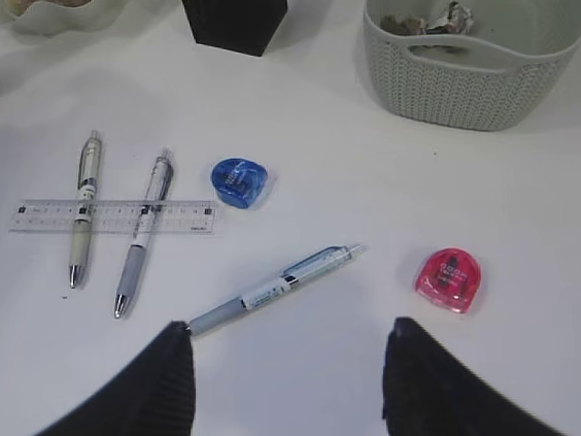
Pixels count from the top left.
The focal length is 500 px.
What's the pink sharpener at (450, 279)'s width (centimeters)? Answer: 3.7 centimeters
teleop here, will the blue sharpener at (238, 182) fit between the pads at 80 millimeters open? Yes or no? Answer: yes
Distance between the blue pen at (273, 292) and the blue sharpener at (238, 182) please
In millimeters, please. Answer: 92 millimeters
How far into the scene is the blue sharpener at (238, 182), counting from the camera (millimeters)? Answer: 388 millimeters
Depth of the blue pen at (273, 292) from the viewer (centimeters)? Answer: 35.0 centimeters
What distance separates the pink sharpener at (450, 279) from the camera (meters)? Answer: 0.333 meters
